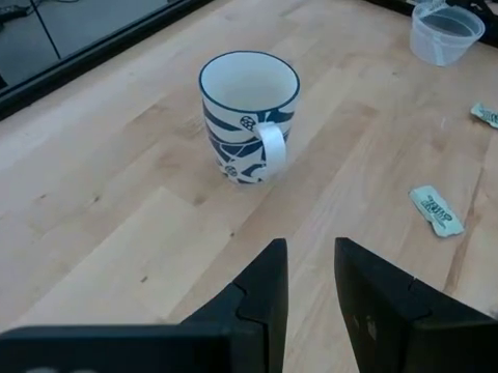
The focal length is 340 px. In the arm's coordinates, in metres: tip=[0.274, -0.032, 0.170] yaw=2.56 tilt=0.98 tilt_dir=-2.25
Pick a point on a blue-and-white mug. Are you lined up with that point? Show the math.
Blue-and-white mug: at (248, 81)
Spot straight below the gripper: (258, 353)
Gap right in the picture ≈ -0.024 m
Gap up in the picture ≈ 0.222 m
Picture right, in the arm's axes = (cos(yaw), sin(yaw)) = (cos(2.56), sin(2.56)) = (-0.836, 0.549)
Picture up, in the arm's axes = (-sin(yaw), cos(yaw)) = (-0.549, -0.836)
Move = gap right × picture right + gap up × picture up = -0.024 × (-0.836, 0.549) + 0.222 × (-0.549, -0.836) = (-0.102, -0.199) m
Target = tip + move = (0.274, -0.032) + (-0.102, -0.199) = (0.172, -0.231) m
Distance to move = √((-0.102)² + (-0.199)²) = 0.224 m
Lined up (within 0.02 m)? 0.224 ≥ 0.02, so no
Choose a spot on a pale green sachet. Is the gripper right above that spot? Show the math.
Pale green sachet: at (431, 203)
Spot straight below the gripper: (258, 353)
Gap right in the picture ≈ 0.180 m
Gap up in the picture ≈ 0.150 m
Picture right, in the arm's axes = (cos(yaw), sin(yaw)) = (cos(2.56), sin(2.56)) = (-0.836, 0.549)
Picture up, in the arm's axes = (-sin(yaw), cos(yaw)) = (-0.549, -0.836)
Move = gap right × picture right + gap up × picture up = 0.180 × (-0.836, 0.549) + 0.150 × (-0.549, -0.836) = (-0.233, -0.027) m
Target = tip + move = (0.274, -0.032) + (-0.233, -0.027) = (0.041, -0.059) m
Distance to move = √((-0.233)² + (-0.027)²) = 0.235 m
Lined up (within 0.02 m)? 0.235 ≥ 0.02, so no
